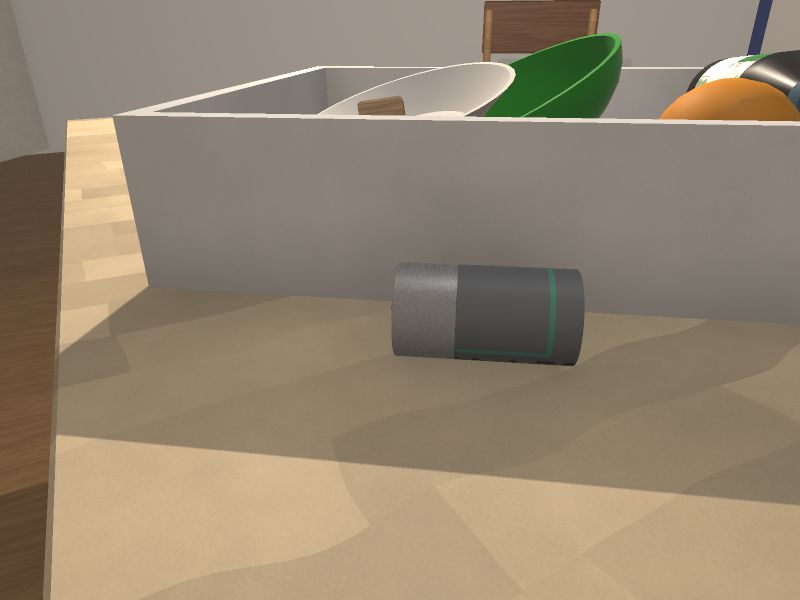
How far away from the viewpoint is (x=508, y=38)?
85.62 inches

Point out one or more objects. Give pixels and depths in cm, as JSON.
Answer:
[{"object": "battery", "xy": [488, 313], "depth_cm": 18.2}]

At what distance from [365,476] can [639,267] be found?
13.9cm

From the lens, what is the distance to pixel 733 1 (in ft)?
10.189

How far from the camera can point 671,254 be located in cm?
22.0

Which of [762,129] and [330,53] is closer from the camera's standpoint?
[762,129]

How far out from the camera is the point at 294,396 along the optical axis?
0.599ft

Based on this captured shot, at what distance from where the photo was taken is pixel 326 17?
3428 mm

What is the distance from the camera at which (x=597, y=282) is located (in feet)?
0.750

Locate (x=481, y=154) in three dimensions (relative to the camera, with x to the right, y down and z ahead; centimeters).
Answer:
(3.0, -5.4, 21.4)

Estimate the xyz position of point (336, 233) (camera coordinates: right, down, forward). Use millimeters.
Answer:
(-26, -27, 235)

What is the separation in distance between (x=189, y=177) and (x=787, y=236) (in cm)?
23.1

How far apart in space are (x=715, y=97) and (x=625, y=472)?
23.1 cm

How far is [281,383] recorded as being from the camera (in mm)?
189

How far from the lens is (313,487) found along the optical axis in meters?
0.147

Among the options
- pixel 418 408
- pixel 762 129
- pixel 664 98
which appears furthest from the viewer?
pixel 664 98

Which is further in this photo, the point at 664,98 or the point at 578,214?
the point at 664,98
